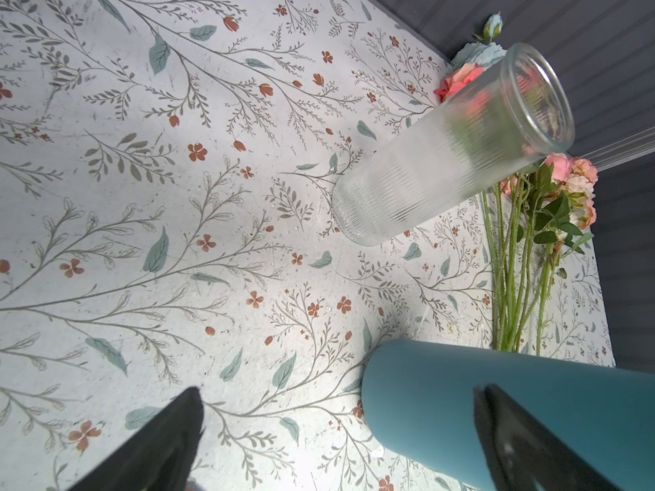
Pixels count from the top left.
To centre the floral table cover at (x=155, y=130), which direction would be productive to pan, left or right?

Left.

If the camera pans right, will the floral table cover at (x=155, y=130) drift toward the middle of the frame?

No.

